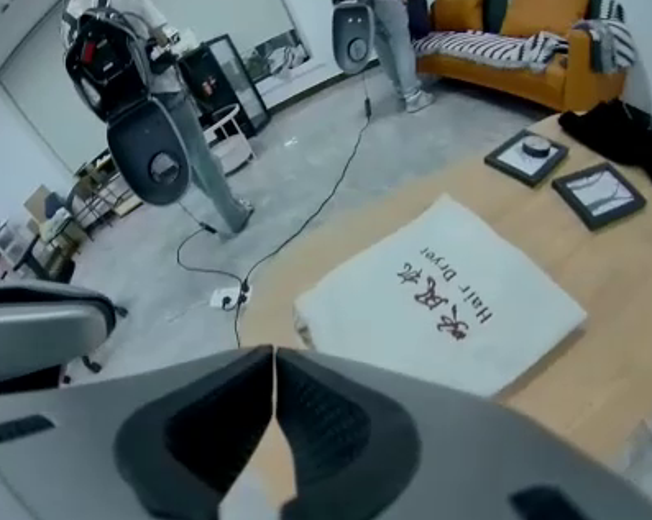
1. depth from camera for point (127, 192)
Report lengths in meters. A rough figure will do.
2.2 meters
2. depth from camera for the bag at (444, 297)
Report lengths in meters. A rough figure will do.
0.3 meters
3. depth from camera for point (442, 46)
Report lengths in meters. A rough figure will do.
1.2 meters
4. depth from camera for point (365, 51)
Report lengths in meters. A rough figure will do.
1.3 meters
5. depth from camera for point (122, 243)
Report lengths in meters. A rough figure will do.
1.8 meters
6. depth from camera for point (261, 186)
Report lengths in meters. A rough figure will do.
1.5 meters
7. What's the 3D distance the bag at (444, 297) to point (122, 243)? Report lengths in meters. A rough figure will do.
2.5 meters
